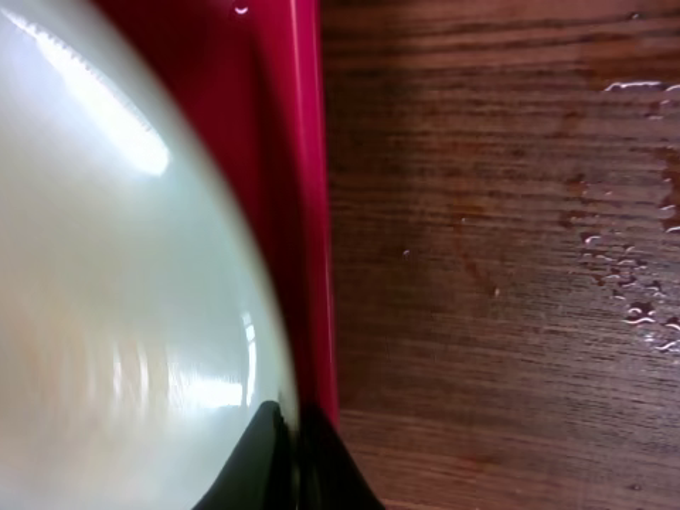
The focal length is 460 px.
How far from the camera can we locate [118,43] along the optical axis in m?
0.082

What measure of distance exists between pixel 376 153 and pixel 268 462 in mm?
56

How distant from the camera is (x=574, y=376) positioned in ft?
0.340

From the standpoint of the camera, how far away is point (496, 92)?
79 mm

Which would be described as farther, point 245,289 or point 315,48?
point 245,289

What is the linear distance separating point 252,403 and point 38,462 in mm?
76

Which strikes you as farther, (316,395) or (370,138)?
(316,395)

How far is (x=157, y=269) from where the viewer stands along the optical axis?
0.330ft

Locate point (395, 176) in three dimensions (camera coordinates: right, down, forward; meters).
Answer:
(0.010, -0.015, 0.088)

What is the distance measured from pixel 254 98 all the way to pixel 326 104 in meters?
0.014

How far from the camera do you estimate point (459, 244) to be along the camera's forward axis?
0.093 m

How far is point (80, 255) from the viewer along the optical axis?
0.331 feet

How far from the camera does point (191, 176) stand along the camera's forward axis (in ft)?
0.301

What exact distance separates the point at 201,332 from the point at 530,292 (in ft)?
0.235

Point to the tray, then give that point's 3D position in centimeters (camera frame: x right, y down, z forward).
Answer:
[310,213], at (-0.6, -0.9, 9.4)

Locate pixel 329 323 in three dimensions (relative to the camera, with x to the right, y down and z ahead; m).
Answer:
(-0.003, 0.016, 0.105)

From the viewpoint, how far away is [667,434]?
4.23 inches
